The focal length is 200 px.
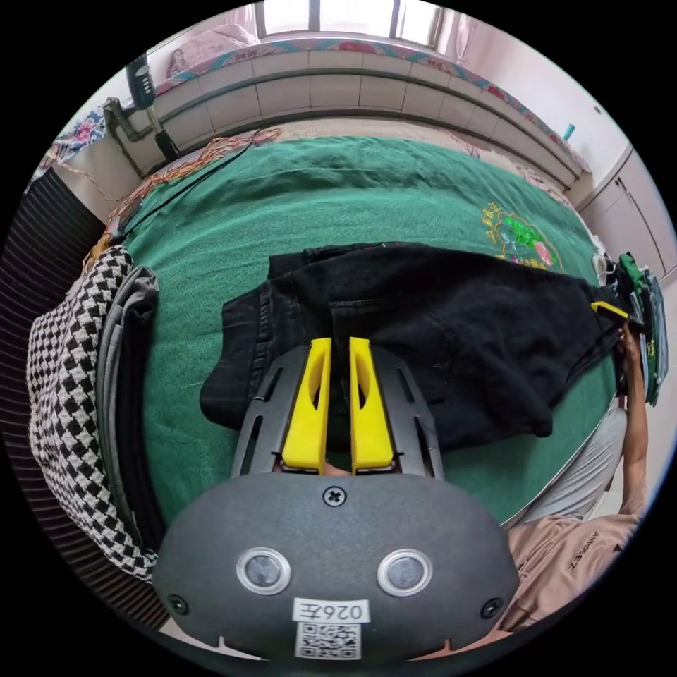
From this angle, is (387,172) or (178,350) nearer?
(178,350)

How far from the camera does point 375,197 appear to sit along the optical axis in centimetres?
28.8

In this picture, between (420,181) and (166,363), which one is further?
(420,181)

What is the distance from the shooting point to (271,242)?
0.838 feet

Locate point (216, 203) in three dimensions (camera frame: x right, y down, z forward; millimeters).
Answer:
(-236, -267, 274)

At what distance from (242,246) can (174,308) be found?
14.0 cm

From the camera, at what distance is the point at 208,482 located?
6.95 inches

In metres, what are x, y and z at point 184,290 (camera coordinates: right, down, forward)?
(-0.236, -0.080, 0.237)

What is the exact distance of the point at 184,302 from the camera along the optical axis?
23.2cm

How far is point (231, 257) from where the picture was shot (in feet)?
0.82

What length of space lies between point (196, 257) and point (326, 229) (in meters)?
0.21

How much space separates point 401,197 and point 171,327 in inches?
17.14

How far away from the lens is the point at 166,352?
0.21 m

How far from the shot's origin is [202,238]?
260 mm

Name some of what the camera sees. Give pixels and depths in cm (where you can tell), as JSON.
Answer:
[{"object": "tiled ledge", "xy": [352, 84]}, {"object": "green embroidered terry blanket", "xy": [395, 190], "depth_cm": 29.9}]

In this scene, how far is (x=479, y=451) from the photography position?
0.20 m

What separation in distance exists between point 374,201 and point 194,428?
43.4 centimetres
